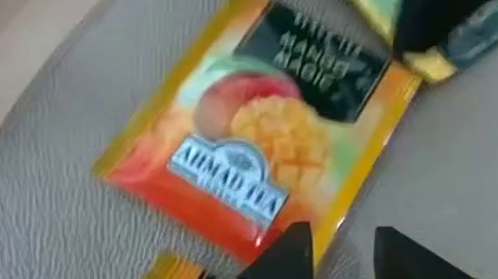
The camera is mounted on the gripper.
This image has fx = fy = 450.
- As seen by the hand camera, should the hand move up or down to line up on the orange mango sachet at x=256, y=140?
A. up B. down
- A. up
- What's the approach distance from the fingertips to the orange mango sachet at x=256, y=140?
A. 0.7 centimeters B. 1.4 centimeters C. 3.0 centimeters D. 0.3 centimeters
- C. 3.0 centimeters
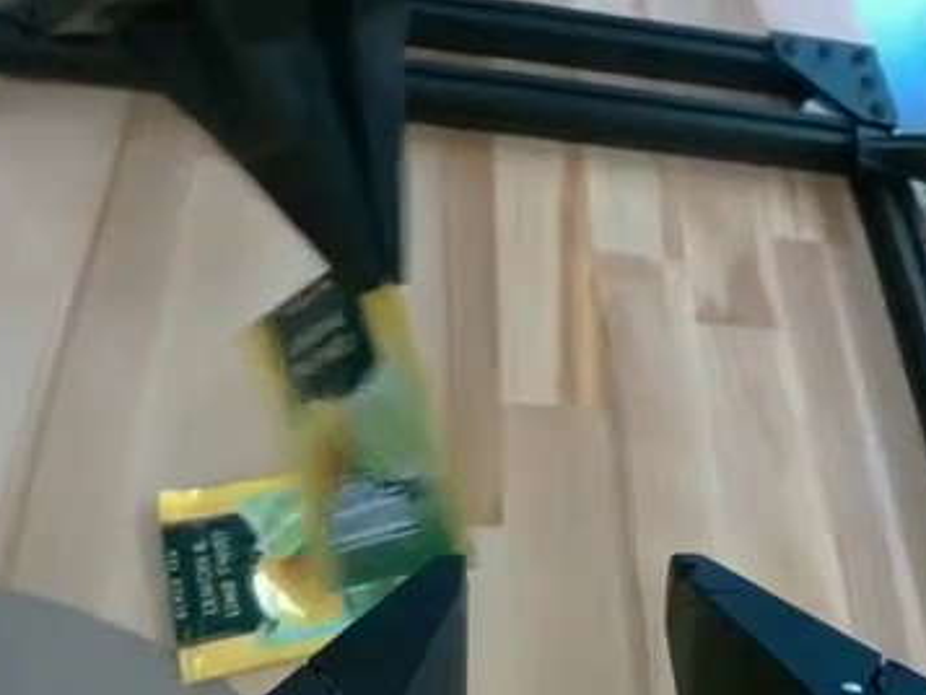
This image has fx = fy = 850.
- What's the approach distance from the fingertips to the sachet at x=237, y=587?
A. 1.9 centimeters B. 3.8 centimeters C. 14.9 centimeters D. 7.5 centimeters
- C. 14.9 centimeters
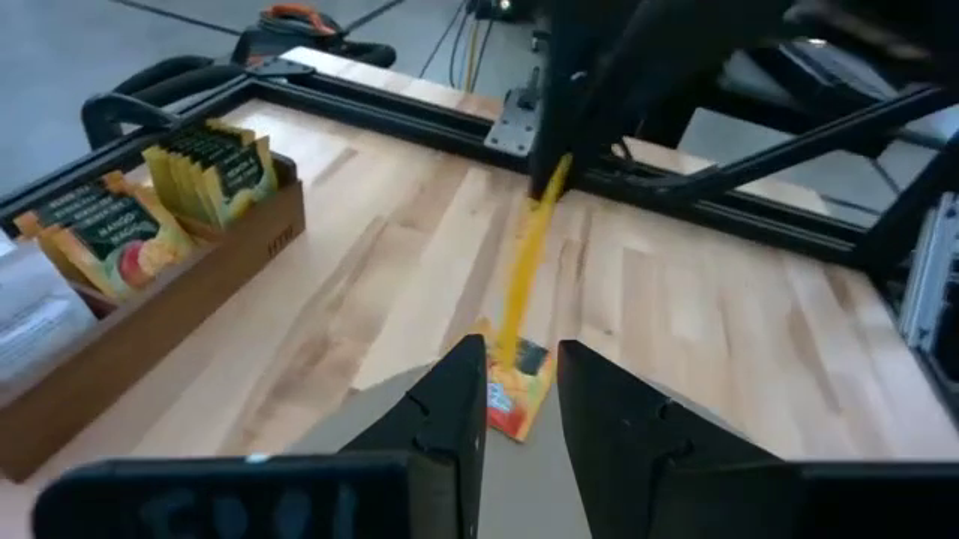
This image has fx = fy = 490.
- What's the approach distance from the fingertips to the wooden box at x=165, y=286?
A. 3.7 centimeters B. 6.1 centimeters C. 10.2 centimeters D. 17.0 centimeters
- D. 17.0 centimeters
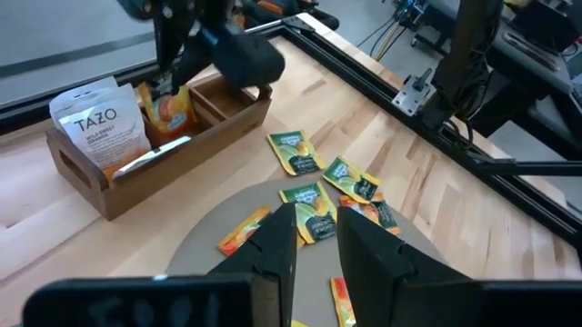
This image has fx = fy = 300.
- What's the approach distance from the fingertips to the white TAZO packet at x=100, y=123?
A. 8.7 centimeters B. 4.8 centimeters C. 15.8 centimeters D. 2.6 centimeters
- C. 15.8 centimeters
